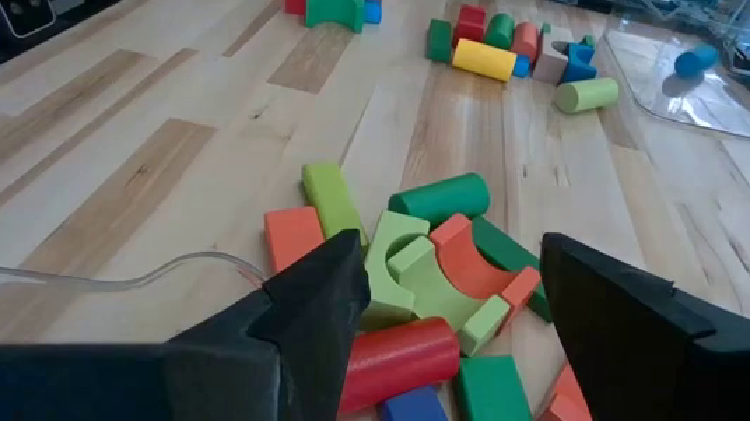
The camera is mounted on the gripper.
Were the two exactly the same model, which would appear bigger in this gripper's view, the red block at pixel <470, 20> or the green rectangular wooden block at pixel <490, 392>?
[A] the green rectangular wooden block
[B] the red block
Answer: A
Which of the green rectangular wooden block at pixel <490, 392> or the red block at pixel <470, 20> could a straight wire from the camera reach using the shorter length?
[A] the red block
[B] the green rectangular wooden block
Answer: B
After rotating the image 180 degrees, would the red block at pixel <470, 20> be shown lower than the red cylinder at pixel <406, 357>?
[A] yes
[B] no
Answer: A
